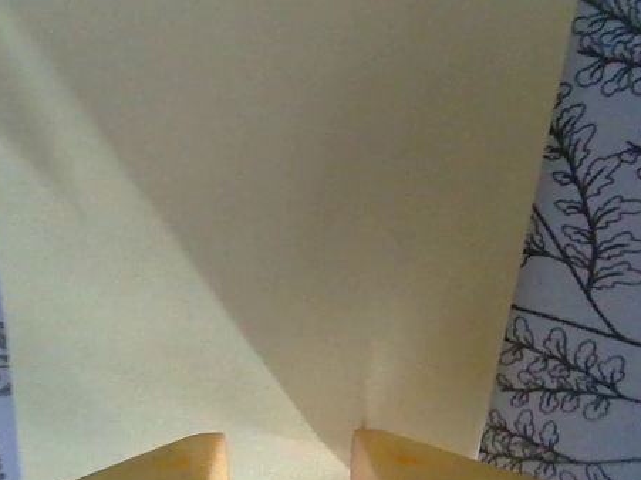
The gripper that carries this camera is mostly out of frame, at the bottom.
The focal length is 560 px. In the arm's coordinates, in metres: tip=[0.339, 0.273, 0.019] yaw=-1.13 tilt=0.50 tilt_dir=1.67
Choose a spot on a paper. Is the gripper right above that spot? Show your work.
Paper: pixel (266, 121)
Going straight down, the gripper lands at: (301, 445)
Gap right in the image ≈ -0.005 m
Gap up in the image ≈ 0.055 m
Image right, in the arm's axes = (cos(yaw), sin(yaw)) = (cos(-1.13), sin(-1.13)) = (0.427, -0.904)
Image up, in the arm's axes = (-sin(yaw), cos(yaw)) = (0.904, 0.427)
Move = gap right × image right + gap up × image up = -0.005 × (0.427, -0.904) + 0.055 × (0.904, 0.427) = (0.048, 0.028) m
Goal = tip + move = (0.339, 0.273) + (0.048, 0.028) = (0.387, 0.301) m
Distance to move = √(0.048² + 0.028²) = 0.056 m
Lined up (within 0.02 m)? 0.056 ≥ 0.02, so no
